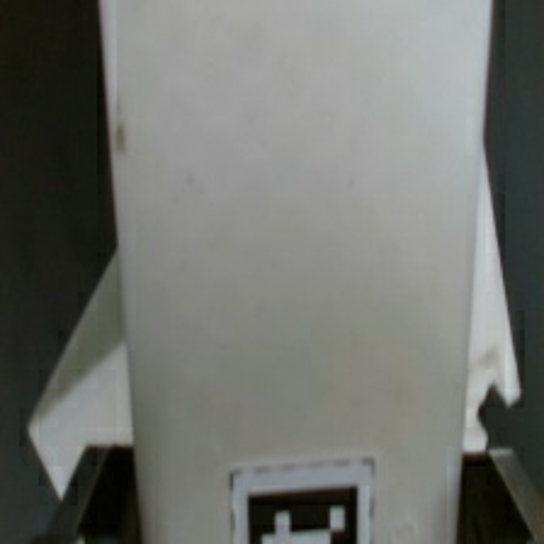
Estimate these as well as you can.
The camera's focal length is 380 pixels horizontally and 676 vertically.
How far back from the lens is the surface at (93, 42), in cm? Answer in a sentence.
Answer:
The estimated depth of the surface at (93, 42) from the camera is 20.7 cm.
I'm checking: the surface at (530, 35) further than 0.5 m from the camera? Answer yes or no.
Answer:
no
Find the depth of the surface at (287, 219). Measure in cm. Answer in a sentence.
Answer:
Relative to the camera, the surface at (287, 219) sits at a depth of 6.3 cm.
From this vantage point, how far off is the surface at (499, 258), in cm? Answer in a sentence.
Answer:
The z-distance from the camera to the surface at (499, 258) is 24.3 cm.
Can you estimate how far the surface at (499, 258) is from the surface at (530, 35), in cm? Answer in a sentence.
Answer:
The surface at (499, 258) lies at a distance from the surface at (530, 35) of about 7.6 cm.
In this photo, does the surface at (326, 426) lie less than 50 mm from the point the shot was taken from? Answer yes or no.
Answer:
no
